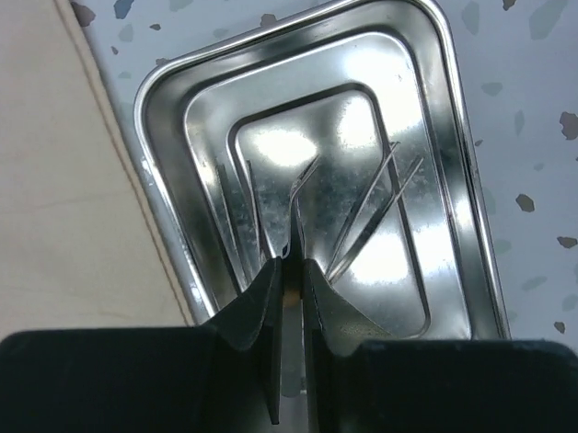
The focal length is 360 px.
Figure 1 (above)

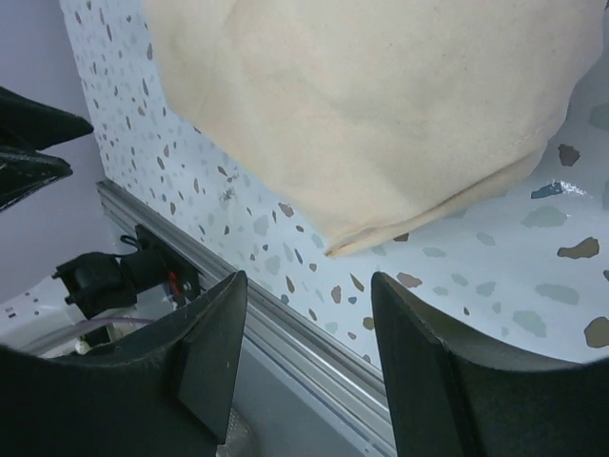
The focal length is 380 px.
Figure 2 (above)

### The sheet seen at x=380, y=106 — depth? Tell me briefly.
Its depth is about 6.8 inches.

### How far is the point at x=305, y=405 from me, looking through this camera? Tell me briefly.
Approximately 18.0 inches.

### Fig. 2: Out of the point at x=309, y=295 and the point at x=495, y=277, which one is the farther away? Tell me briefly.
The point at x=309, y=295 is the more distant one.

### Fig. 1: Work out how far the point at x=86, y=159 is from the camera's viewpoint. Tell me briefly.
I'd estimate 9.2 inches.

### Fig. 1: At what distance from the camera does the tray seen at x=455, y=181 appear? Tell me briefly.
Roughly 8.6 inches.

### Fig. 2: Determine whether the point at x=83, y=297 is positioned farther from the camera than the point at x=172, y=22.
yes

